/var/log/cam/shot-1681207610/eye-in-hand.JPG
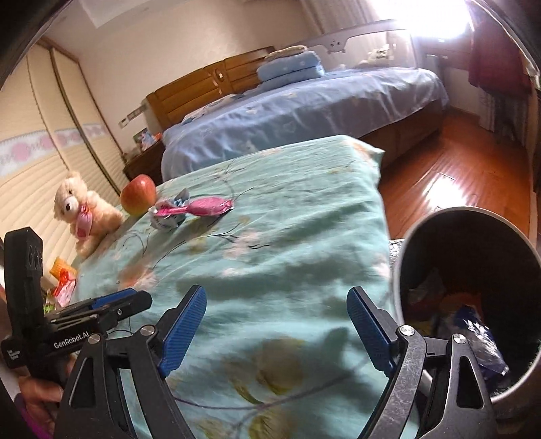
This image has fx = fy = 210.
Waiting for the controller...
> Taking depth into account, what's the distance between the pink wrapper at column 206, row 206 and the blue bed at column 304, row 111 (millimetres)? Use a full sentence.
distance from the pink wrapper at column 206, row 206 to the blue bed at column 304, row 111 is roughly 496 mm
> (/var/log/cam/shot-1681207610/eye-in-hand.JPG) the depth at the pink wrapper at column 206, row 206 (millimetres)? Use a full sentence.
The pink wrapper at column 206, row 206 is at a depth of 255 mm.
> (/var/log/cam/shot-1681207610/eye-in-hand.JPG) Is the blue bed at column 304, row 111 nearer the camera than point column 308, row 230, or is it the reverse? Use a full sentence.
Looking at the blue bed at column 304, row 111 and point column 308, row 230, the camera sits closer to point column 308, row 230.
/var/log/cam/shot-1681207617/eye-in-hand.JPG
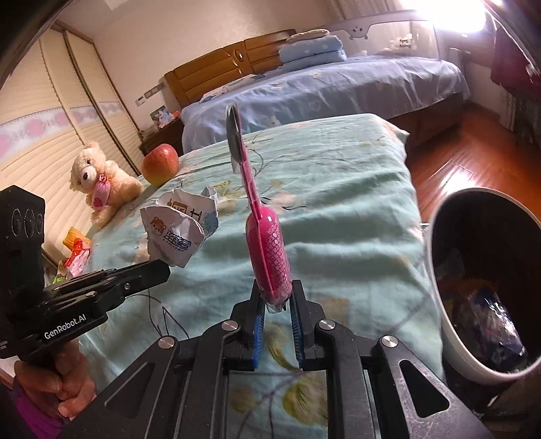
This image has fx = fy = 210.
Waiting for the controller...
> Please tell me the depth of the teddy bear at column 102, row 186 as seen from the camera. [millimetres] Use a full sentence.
The distance between the lens and the teddy bear at column 102, row 186 is 365 mm.
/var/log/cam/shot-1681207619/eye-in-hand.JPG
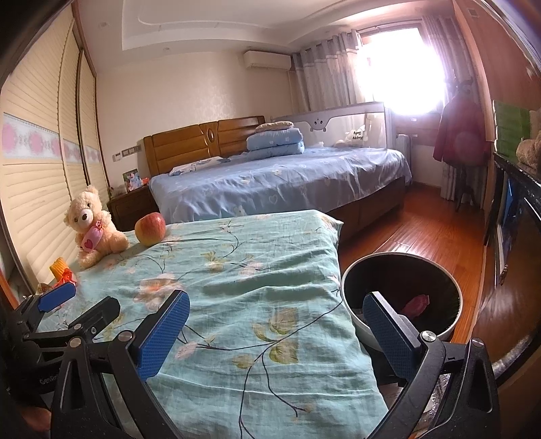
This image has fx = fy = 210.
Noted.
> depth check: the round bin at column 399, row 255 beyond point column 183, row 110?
No.
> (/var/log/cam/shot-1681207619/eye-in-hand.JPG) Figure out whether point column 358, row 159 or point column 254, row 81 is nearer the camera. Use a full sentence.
Of point column 254, row 81 and point column 358, row 159, the lower depth value goes to point column 358, row 159.
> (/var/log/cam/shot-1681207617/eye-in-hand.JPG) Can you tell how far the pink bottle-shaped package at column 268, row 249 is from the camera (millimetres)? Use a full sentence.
The image puts the pink bottle-shaped package at column 268, row 249 at a depth of 81 mm.
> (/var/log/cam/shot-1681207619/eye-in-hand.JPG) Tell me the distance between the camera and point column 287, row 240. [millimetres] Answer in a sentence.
The distance from the camera to point column 287, row 240 comes out to 402 mm.
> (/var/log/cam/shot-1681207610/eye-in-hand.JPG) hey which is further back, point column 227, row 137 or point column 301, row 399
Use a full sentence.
Of point column 227, row 137 and point column 301, row 399, the more distant from the viewpoint is point column 227, row 137.
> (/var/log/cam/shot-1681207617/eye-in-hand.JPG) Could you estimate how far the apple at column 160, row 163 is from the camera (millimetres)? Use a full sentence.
The apple at column 160, row 163 appears at a camera distance of 364 mm.
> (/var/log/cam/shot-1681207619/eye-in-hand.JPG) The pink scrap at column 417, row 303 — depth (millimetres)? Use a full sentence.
Seen from the camera, the pink scrap at column 417, row 303 lies at a depth of 301 mm.
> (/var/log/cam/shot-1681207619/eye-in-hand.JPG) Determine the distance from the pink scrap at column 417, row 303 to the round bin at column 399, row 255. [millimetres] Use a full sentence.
The estimated distance from the round bin at column 399, row 255 to the pink scrap at column 417, row 303 is 102 mm.
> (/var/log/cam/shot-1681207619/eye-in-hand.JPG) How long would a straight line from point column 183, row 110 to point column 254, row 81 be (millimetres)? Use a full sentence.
A string stretched from point column 183, row 110 to point column 254, row 81 would measure 1244 mm.
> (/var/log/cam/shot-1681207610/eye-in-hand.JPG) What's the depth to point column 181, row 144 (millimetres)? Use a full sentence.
In camera coordinates, point column 181, row 144 has a depth of 539 mm.
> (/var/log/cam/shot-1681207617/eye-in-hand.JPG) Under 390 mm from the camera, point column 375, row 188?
Yes.
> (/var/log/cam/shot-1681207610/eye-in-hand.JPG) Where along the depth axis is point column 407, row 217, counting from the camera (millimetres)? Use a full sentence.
Looking through the camera, point column 407, row 217 is about 737 mm away.
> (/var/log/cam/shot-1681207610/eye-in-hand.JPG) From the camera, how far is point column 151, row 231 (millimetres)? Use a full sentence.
Looking through the camera, point column 151, row 231 is about 319 mm away.
